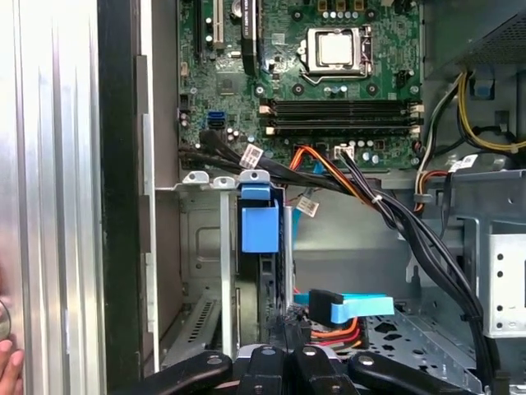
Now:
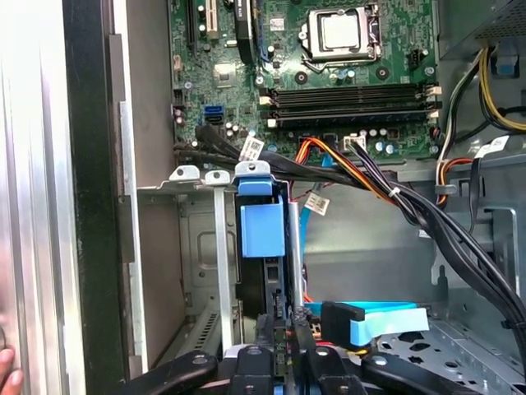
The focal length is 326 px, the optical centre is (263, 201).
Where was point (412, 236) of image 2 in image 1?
[392, 238]
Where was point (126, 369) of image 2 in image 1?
[140, 343]
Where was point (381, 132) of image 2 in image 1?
[368, 143]
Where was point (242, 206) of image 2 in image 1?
[243, 209]
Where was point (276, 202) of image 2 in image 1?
[272, 205]
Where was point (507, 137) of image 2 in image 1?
[476, 156]
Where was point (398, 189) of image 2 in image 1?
[380, 197]
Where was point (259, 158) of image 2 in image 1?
[258, 164]
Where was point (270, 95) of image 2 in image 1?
[269, 105]
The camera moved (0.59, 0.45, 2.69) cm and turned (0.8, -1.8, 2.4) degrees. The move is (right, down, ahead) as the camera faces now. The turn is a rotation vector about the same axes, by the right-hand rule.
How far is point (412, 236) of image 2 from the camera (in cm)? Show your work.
Same point in image 1: (392, 238)
Lens distortion: small
Corrected for the turn = (392, 238) rotated by (-0.8, 1.8, -2.4) degrees = (406, 237)
Shift in x = 406 − 412 = -6 px, too small to triangulate
Estimated depth ≈ 31.6 cm
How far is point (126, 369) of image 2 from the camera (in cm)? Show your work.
Same point in image 1: (140, 343)
Lens distortion: small
Corrected for the turn = (140, 343) rotated by (-0.8, 1.8, -2.4) degrees = (157, 352)
Shift in x = 157 − 126 = 31 px
Pixels from centre = 157 − 263 = -106 px
Depth = (focal length × move right − pixels from centre × move ahead) ÷ shift = (326 × 0.59 − (-106) × 2.69) ÷ 31 = (192.34 − (-285.14)) ÷ 31 = 477.48 ÷ 31 = 15.4 cm
